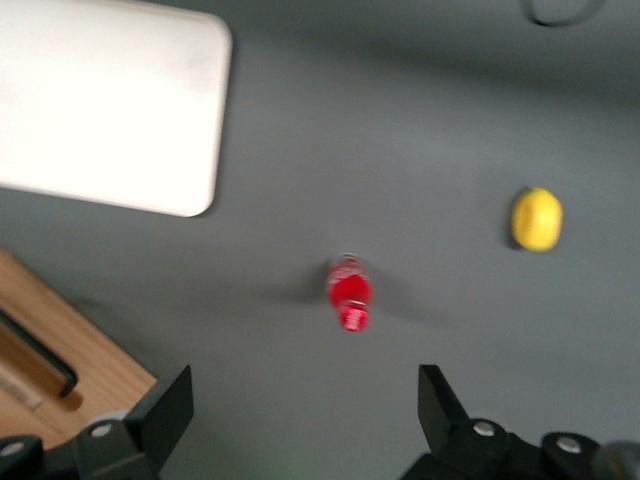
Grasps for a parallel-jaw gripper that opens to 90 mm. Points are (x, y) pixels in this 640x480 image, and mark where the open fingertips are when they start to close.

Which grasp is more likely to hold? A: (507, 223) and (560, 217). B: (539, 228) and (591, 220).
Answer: A

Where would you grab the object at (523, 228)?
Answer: [[506, 218], [562, 220]]

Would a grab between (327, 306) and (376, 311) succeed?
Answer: Yes

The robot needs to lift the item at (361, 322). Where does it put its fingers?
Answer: [[327, 307], [375, 300]]

